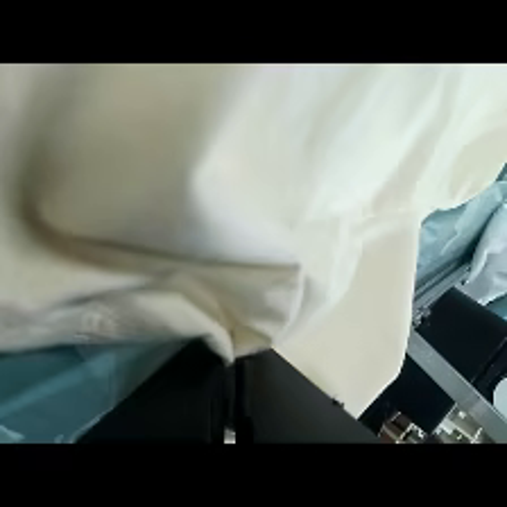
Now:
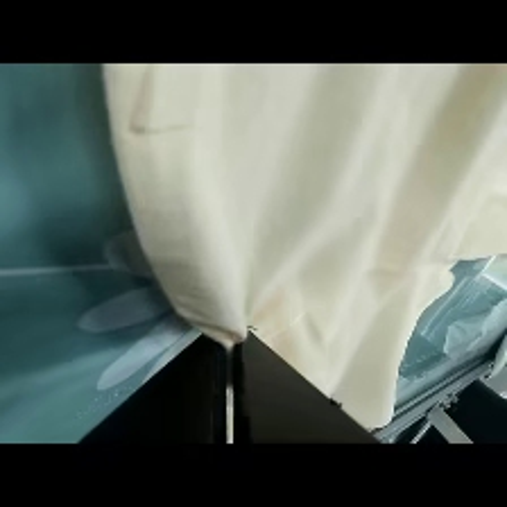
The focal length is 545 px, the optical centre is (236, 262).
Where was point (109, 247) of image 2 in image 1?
out of view
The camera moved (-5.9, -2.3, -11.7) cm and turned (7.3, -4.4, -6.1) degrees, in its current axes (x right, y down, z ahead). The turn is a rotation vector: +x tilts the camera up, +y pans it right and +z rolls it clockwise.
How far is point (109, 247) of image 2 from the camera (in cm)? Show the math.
Same point in image 1: out of view, so can't triangulate
Depth ≈ 12.4 cm
